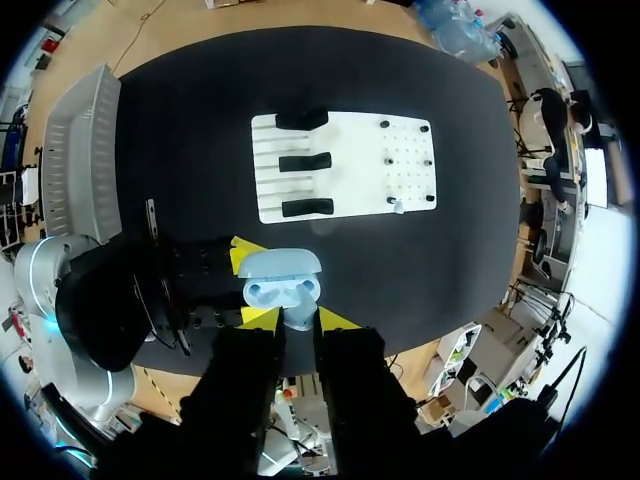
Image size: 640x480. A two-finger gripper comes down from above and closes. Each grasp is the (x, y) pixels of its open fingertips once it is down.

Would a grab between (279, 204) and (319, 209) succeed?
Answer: No

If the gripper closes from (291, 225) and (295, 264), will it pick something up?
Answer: No

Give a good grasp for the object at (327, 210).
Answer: [[303, 191], [306, 221]]

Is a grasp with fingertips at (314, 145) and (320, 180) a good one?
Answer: Yes

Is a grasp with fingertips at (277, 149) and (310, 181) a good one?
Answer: No

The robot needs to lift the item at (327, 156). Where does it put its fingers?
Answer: [[301, 149], [304, 179]]

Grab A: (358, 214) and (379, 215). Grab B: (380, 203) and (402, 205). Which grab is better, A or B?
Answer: B

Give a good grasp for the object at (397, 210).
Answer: [[375, 215], [406, 196]]

